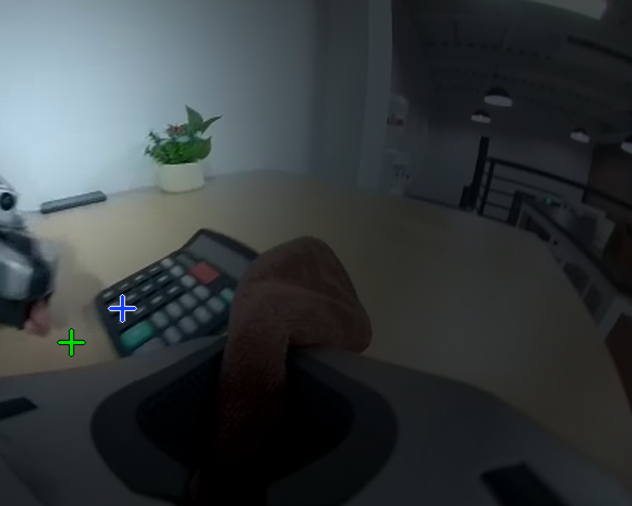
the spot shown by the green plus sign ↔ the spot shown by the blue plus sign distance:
5.9 centimetres
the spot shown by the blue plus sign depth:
15.5 centimetres
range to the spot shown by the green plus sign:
12.6 centimetres
